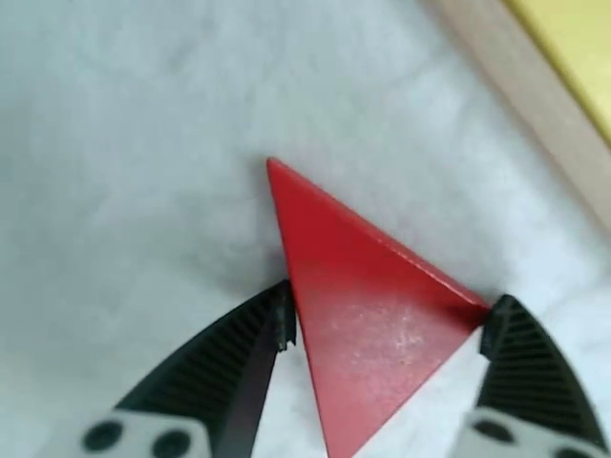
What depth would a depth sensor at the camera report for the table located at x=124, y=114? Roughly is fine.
0.10 meters.
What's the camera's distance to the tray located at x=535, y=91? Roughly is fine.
0.10 meters.
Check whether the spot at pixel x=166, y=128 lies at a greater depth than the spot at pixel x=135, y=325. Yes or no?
No.
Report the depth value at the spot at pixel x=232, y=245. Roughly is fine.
0.12 meters.
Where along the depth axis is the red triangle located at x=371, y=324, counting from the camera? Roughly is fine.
0.12 meters.
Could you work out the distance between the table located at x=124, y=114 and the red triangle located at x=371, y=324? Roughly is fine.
0.08 meters.
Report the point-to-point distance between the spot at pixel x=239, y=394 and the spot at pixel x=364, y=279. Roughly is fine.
0.04 meters.
